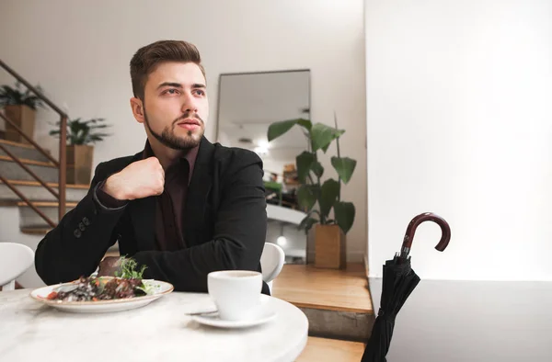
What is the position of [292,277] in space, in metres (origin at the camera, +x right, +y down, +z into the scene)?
(0.12, 0.70, 3.18)

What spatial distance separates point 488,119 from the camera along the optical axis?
280cm

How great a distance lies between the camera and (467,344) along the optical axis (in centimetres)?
155

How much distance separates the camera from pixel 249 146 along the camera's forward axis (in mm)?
4273

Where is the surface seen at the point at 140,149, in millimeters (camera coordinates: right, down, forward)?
(-1418, -332, 4605)

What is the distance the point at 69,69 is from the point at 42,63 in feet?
1.35

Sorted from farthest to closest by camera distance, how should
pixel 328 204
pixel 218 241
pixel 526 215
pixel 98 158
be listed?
pixel 98 158 > pixel 328 204 > pixel 526 215 > pixel 218 241

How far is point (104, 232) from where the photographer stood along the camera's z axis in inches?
43.4

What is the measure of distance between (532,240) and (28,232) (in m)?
3.93

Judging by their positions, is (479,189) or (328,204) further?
(328,204)

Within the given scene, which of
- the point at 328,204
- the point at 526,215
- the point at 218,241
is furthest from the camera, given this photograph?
the point at 328,204

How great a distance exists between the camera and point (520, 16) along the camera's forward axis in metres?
2.81

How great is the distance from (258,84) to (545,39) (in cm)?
241

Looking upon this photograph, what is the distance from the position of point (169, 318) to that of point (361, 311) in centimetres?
165

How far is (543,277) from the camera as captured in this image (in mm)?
2746

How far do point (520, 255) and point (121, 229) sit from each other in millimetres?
2477

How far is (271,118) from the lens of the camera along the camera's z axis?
423 cm

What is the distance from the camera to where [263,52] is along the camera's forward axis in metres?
4.35

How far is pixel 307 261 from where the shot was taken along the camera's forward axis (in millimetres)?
4027

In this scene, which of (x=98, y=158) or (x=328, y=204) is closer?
(x=328, y=204)

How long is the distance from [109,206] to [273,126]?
8.03 ft

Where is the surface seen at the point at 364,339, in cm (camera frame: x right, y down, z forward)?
(45, 80, 222)

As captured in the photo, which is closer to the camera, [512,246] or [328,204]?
[512,246]
